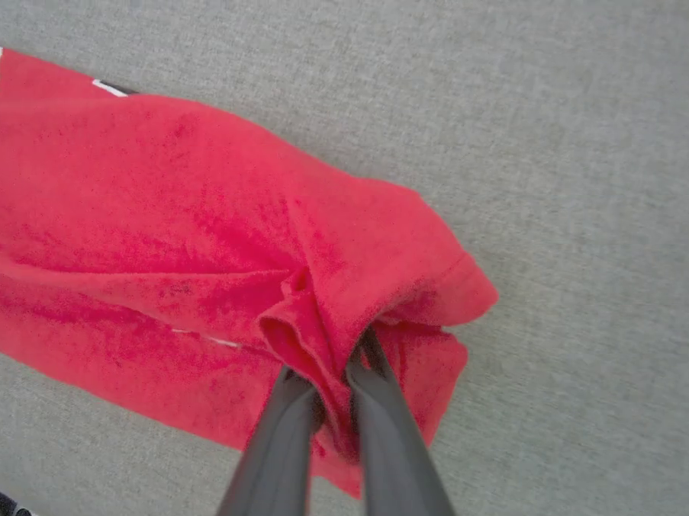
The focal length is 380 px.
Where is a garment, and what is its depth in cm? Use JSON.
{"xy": [110, 231], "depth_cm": 15.4}
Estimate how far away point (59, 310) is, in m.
0.161
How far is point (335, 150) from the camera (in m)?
0.151
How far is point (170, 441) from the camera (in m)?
0.161
